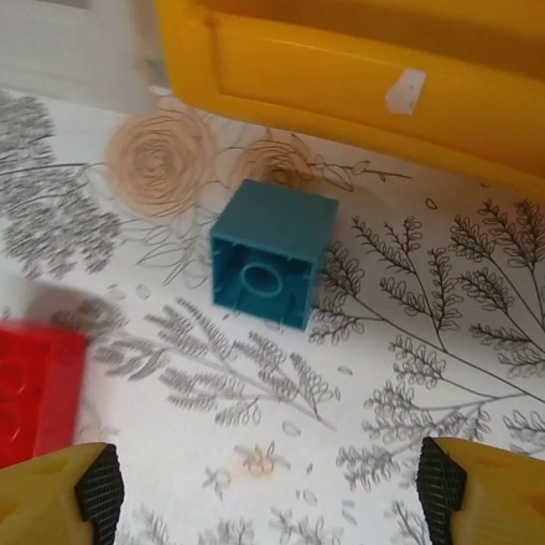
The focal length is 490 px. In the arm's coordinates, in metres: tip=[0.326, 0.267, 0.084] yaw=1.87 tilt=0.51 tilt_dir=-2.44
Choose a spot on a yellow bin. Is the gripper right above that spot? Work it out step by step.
Yellow bin: at (359, 68)
Spot straight below the gripper: (312, 390)
Error right in the picture ≈ 0.018 m
Error up in the picture ≈ 0.086 m
Picture right, in the arm's axes = (cos(yaw), sin(yaw)) = (cos(1.87), sin(1.87)) = (-0.295, 0.956)
Picture up, in the arm's axes = (-sin(yaw), cos(yaw)) = (-0.956, -0.295)
Move = error right × picture right + error up × picture up = 0.018 × (-0.295, 0.956) + 0.086 × (-0.956, -0.295) = (-0.088, -0.008) m
New position = tip + move = (0.326, 0.267) + (-0.088, -0.008) = (0.238, 0.259) m
Distance to move = √((-0.088)² + (-0.008)²) = 0.088 m
Lined up (within 0.02 m)? 0.088 ≥ 0.02, so no
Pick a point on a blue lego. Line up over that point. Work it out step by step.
Blue lego: at (273, 254)
Spot straight below the gripper: (312, 390)
Error right in the picture ≈ -0.009 m
Error up in the picture ≈ 0.043 m
Picture right, in the arm's axes = (cos(yaw), sin(yaw)) = (cos(1.87), sin(1.87)) = (-0.295, 0.956)
Picture up, in the arm's axes = (-sin(yaw), cos(yaw)) = (-0.956, -0.295)
Move = error right × picture right + error up × picture up = -0.009 × (-0.295, 0.956) + 0.043 × (-0.956, -0.295) = (-0.038, -0.021) m
New position = tip + move = (0.326, 0.267) + (-0.038, -0.021) = (0.288, 0.246) m
Distance to move = √((-0.038)² + (-0.021)²) = 0.043 m
Lined up already (within 0.02 m)? 0.043 ≥ 0.02, so no
